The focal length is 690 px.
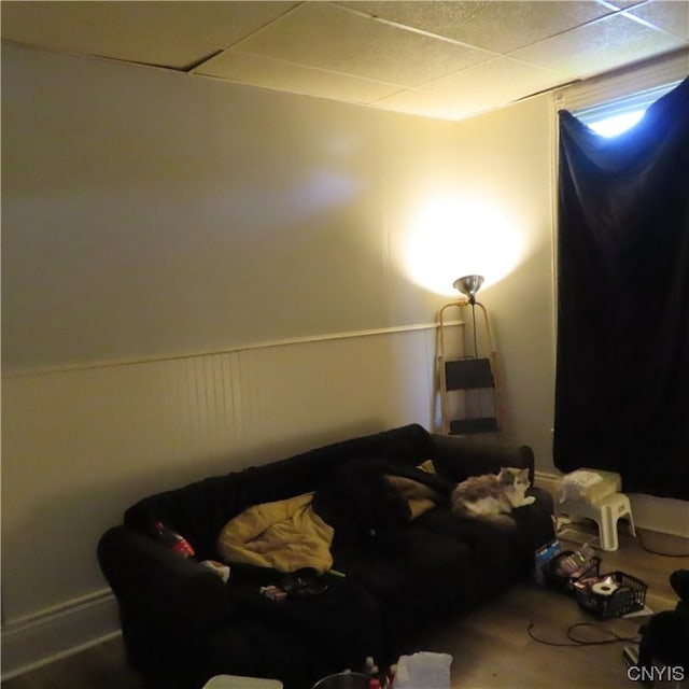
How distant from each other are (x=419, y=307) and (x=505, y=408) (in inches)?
34.0

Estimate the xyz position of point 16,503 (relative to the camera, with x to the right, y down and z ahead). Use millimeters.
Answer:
(-1287, 623, 2701)

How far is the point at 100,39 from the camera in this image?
2686mm

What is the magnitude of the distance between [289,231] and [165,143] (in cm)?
79

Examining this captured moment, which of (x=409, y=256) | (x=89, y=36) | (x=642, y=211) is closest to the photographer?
(x=89, y=36)

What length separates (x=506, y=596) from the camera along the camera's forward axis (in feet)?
10.1

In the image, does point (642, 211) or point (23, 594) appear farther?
point (642, 211)

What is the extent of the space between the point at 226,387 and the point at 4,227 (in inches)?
47.1

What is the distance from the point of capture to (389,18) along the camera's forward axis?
268 centimetres

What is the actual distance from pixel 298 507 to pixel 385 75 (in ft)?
7.01

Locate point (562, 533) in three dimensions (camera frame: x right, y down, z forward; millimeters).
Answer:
(1184, 1026, 3738)

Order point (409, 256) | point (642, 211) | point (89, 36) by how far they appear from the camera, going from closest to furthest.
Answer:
point (89, 36) < point (642, 211) < point (409, 256)

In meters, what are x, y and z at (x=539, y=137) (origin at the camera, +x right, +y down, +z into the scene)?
(1.16, -1.23, 4.08)

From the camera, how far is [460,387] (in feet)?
14.1

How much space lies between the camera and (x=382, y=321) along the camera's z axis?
4.11 metres

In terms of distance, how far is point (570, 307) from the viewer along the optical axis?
12.8ft

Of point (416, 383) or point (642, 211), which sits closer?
point (642, 211)

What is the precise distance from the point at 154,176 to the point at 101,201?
284mm

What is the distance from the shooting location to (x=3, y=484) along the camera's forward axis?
267cm

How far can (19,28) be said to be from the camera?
2537mm

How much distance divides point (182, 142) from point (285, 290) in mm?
891

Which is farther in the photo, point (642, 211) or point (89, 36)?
point (642, 211)

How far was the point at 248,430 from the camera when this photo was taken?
3.42m
